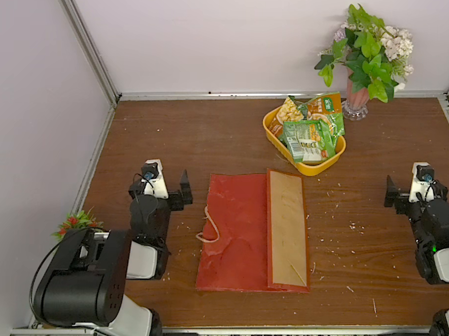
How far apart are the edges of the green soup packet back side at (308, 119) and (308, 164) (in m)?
0.13
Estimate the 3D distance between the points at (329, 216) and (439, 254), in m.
0.32
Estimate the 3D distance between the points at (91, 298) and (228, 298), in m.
0.44
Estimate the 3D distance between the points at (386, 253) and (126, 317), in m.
0.61
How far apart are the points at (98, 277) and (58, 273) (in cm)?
5.9
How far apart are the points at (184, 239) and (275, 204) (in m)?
0.25
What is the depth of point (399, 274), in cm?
85.3
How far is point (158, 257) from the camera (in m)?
0.70
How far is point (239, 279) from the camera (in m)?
0.81
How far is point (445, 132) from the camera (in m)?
1.16
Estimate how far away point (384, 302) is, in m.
0.82
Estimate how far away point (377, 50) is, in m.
0.90
